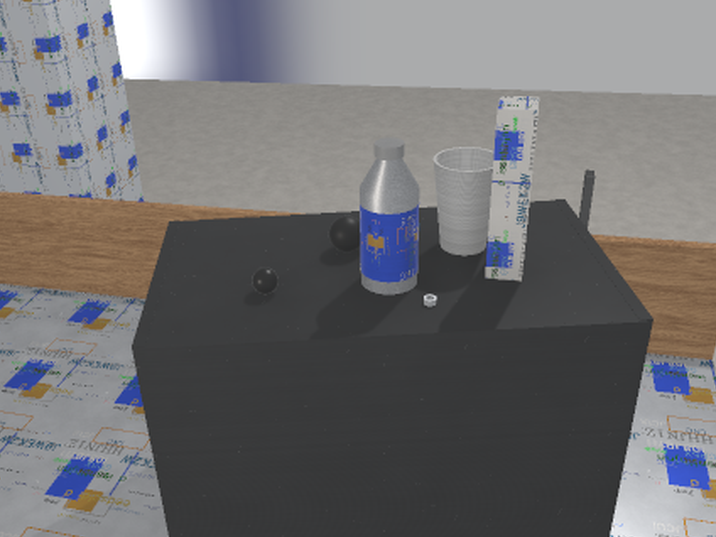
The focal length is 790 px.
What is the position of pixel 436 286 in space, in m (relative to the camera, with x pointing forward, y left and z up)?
(0.865, -0.084, -0.019)

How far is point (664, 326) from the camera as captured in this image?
4.568ft

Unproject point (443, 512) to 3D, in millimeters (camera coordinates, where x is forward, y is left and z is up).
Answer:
(905, -97, -278)

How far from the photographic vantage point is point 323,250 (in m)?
0.94

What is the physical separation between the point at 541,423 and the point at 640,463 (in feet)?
1.22

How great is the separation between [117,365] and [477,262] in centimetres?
73.6

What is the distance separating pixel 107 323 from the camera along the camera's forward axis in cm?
148.1

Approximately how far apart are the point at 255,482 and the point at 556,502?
341mm

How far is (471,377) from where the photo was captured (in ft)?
2.67

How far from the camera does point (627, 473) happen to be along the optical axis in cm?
112.2

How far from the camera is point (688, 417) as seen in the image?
4.020 feet

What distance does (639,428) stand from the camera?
1.21 metres

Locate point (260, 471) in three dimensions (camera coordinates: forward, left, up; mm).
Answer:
(857, 106, -222)

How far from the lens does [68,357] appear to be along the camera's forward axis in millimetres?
1385

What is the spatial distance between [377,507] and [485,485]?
12.3 cm

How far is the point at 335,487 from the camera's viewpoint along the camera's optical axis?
87.5 cm

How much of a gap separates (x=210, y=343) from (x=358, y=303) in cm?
16.3
